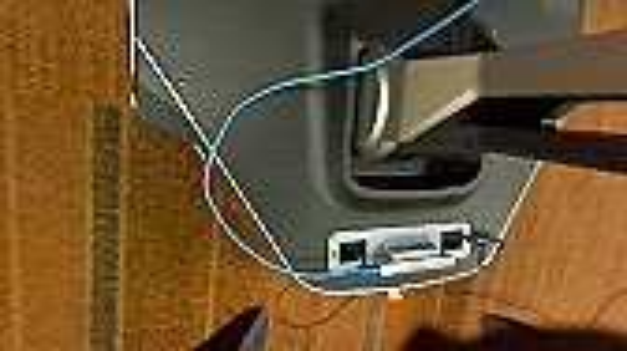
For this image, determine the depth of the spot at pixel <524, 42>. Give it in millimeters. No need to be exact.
497 millimetres
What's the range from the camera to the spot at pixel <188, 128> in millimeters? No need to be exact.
388 millimetres
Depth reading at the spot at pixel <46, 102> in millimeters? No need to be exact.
581 millimetres
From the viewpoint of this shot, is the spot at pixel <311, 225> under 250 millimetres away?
no
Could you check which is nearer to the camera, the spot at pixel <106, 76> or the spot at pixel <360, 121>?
the spot at pixel <360, 121>
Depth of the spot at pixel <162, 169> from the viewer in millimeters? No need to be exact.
660 millimetres
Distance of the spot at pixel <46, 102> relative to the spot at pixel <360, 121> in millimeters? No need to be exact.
555 millimetres
